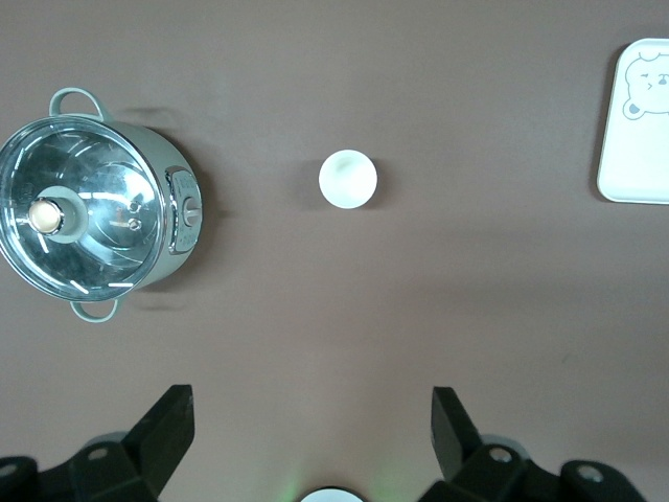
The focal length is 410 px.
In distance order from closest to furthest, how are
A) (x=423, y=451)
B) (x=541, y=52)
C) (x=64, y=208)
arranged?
(x=64, y=208) < (x=541, y=52) < (x=423, y=451)

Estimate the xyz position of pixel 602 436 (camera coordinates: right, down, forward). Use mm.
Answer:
(441, 302, 669)

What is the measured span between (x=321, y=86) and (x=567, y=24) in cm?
35.3

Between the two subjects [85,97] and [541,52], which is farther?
[85,97]

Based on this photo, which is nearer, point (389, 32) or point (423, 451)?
point (389, 32)

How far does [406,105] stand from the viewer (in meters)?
0.595

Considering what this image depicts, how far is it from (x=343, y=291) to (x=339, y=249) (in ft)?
0.225

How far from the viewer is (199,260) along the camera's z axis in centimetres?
66.2

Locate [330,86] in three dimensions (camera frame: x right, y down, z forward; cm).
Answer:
(-1.0, -25.0, 59.7)

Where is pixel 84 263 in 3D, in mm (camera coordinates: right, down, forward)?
(-366, 11, 579)

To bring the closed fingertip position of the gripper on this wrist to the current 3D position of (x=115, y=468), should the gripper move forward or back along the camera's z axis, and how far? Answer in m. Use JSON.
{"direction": "back", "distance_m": 0.065}

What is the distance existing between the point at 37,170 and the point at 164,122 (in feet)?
0.605

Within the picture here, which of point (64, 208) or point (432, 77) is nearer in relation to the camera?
point (64, 208)

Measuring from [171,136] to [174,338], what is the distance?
1.095 feet

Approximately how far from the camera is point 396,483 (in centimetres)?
71.2

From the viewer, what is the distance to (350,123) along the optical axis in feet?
1.987

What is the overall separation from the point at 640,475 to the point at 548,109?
62.2 cm

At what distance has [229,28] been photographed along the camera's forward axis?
592mm

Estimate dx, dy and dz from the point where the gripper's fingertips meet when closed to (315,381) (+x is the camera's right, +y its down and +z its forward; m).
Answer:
(-0.028, 0.151, 0.523)

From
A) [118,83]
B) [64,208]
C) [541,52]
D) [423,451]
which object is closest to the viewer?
[64,208]

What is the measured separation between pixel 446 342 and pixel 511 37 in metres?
0.464

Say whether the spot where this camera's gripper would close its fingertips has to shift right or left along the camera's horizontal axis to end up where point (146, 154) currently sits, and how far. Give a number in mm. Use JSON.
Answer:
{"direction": "left", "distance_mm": 233}

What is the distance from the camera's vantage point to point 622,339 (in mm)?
636

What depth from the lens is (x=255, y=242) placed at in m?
0.649

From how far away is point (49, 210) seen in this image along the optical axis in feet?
1.524

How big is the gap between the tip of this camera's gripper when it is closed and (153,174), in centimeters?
44.0

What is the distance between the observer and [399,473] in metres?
0.708
